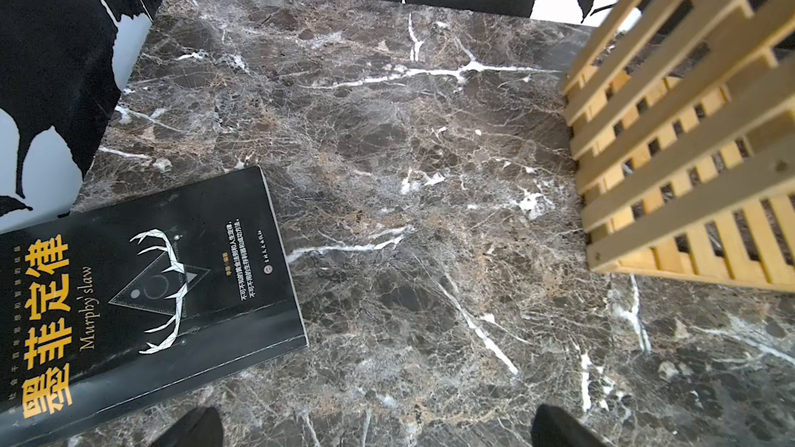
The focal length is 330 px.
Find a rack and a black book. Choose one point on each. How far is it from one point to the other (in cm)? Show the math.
Rack: pixel (703, 156), depth ~ 19.7 cm
Black book: pixel (120, 307), depth ~ 23.2 cm
Difference in the image plane ~ 39.3 cm
Depth difference = 23.2 - 19.7 = 3.5 cm
Total distance = sqrt(difference in the image plane**2 + depth difference**2) = sqrt(39.3**2 + 3.5**2) = 39.5 cm
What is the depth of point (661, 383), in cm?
25.2
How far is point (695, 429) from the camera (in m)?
0.242
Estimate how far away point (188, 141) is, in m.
0.302
